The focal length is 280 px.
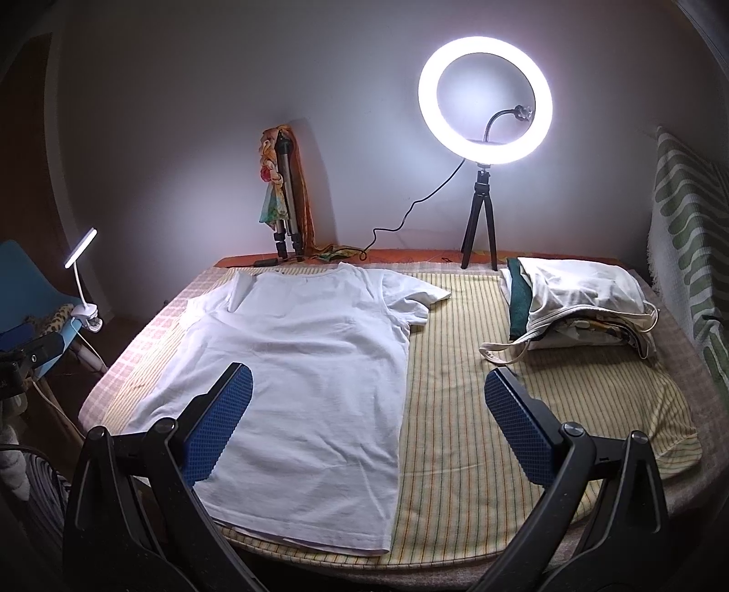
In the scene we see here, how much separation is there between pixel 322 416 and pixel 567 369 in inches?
12.23

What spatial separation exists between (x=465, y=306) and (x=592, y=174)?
0.452m

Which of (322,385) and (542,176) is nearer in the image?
(322,385)

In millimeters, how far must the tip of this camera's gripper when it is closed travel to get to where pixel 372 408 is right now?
184

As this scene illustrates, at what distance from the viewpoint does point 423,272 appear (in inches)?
21.90

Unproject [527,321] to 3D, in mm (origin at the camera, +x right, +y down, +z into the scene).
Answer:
(209, 42, 327)

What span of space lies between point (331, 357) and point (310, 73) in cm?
56.7

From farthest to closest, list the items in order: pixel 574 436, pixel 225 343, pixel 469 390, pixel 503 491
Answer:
pixel 225 343, pixel 469 390, pixel 503 491, pixel 574 436

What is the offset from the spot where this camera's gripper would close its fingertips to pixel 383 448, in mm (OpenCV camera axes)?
(14, 120, 115)

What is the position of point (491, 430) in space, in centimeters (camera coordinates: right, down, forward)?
(12.8, 14.7, 24.6)

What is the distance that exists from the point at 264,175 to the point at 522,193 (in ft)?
1.851

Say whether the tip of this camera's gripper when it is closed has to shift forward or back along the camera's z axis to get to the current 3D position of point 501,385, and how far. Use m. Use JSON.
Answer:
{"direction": "back", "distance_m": 0.038}

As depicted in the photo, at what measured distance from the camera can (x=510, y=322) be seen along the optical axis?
34.6cm

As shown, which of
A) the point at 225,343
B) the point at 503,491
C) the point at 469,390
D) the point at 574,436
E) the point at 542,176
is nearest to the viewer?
the point at 574,436

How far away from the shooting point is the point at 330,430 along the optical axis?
0.268 metres

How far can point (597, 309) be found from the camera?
0.282 metres

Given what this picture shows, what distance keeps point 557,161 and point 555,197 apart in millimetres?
84

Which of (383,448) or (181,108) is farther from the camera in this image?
(181,108)

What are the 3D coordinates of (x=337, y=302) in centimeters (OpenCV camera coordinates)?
(-5.3, 2.2, 48.3)

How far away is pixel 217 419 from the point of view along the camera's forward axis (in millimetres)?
75

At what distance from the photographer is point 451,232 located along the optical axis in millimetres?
611

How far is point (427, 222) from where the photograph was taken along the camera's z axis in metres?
0.611

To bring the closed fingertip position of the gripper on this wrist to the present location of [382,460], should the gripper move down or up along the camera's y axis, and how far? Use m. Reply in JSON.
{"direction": "down", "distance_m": 0.128}

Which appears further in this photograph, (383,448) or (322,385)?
(322,385)

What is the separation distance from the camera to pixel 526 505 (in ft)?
0.539

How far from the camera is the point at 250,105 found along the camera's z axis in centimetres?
51.4

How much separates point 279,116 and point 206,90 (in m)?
0.250
